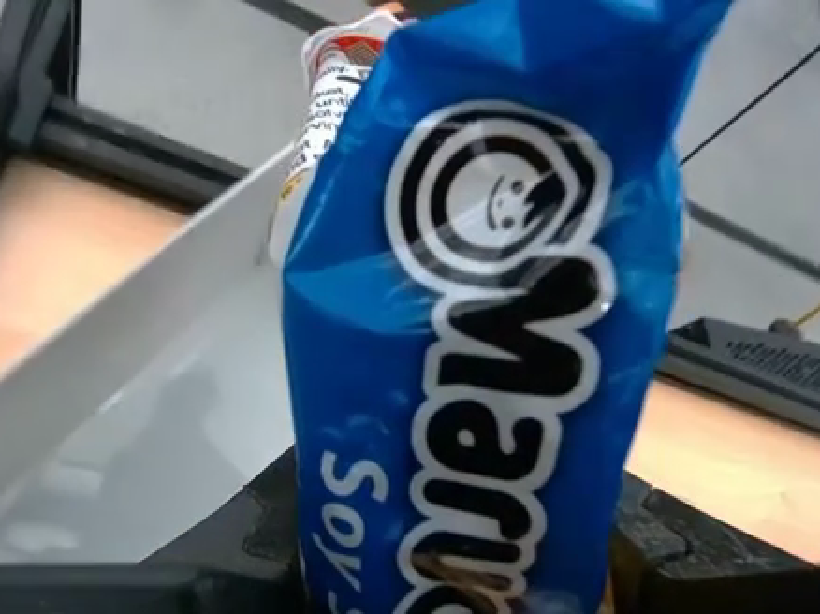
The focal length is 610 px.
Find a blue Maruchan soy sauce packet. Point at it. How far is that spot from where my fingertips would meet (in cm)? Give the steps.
Where the fingertips would meet: at (430, 449), depth ≈ 11.0 cm
Blue Maruchan soy sauce packet: at (483, 255), depth ≈ 5.3 cm
Ahead = object depth - fingertip depth = 5.3 - 11.0 = -5.7 cm
Right of the fingertips ≈ 0.0 cm
Down from the fingertips ≈ -2.7 cm
Distance = √(ahead² + right² + down²) = √((-5.7)² + 0.0² + (-2.7)²) = 6.3 cm
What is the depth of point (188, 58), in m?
1.294
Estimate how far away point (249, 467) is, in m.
0.194
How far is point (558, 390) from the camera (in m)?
0.054
